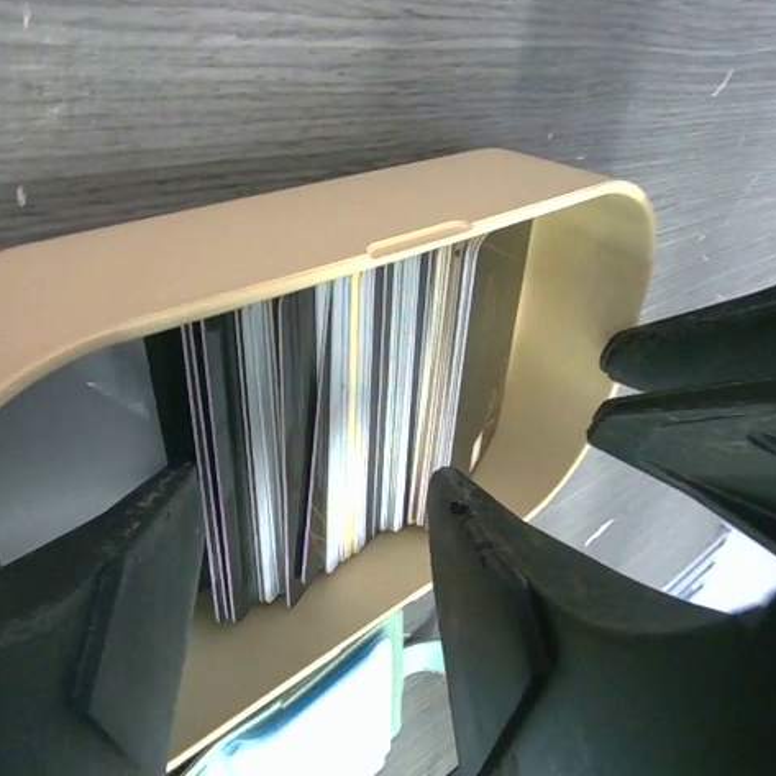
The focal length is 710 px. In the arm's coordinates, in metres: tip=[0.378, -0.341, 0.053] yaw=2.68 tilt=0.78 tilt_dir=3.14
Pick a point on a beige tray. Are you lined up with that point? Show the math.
Beige tray: at (86, 291)
Spot straight below the gripper: (280, 448)
Offset right in the image: about -0.040 m
Offset up in the image: about 0.053 m
Image right, in the arm's axes = (cos(yaw), sin(yaw)) = (cos(2.68), sin(2.68)) = (-0.895, 0.445)
Image up, in the arm's axes = (-sin(yaw), cos(yaw)) = (-0.445, -0.895)
Move = offset right * image right + offset up * image up = -0.040 * (-0.895, 0.445) + 0.053 * (-0.445, -0.895) = (0.012, -0.065) m
Goal = tip + move = (0.378, -0.341) + (0.012, -0.065) = (0.390, -0.406) m
Length of the move = sqrt(0.012^2 + (-0.065)^2) = 0.066 m
Lined up (within 0.02 m)? 0.066 >= 0.02, so no
